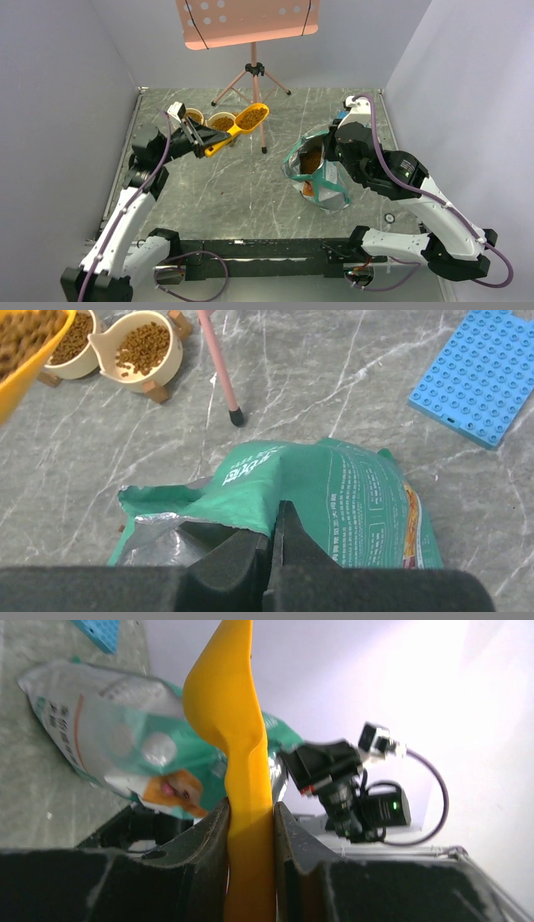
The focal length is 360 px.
pixel (333, 312) range from camera:
22in
pixel (96, 501) range from camera:
23in
the bowls at (136, 375) range from camera:
23in
pixel (73, 537) range from camera:
22in
pixel (55, 485) range from camera:
24in
